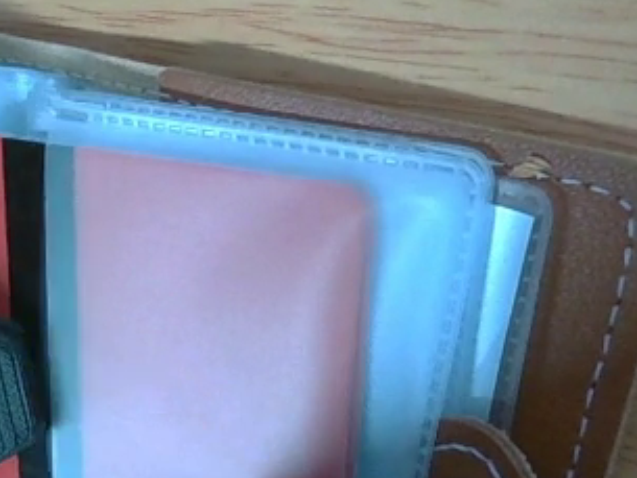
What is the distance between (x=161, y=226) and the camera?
3.61 inches

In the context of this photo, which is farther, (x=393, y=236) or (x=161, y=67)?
(x=161, y=67)

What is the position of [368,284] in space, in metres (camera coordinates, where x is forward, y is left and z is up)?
(0.083, -0.005, -0.005)

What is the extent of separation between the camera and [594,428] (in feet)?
0.26

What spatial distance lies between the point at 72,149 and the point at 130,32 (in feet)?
0.06

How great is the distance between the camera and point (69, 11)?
10.9cm

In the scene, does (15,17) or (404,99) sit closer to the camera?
(404,99)

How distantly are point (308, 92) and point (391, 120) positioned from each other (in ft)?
0.04

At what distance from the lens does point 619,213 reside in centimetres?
7.5

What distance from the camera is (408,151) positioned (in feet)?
0.26

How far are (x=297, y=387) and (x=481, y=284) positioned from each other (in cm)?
2.3

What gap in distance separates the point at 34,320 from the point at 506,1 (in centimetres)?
6.8

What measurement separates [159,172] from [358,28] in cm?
2.6

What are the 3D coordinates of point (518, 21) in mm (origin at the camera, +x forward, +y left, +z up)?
(79, -19, 20)

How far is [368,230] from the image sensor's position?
81 millimetres

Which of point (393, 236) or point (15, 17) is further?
point (15, 17)

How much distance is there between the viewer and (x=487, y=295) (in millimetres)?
79

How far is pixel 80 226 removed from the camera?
0.318 feet

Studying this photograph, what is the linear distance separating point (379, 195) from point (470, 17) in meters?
0.02

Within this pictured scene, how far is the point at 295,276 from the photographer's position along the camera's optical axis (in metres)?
0.09

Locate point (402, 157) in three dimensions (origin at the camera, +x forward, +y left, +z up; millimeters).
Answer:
(79, -8, 8)
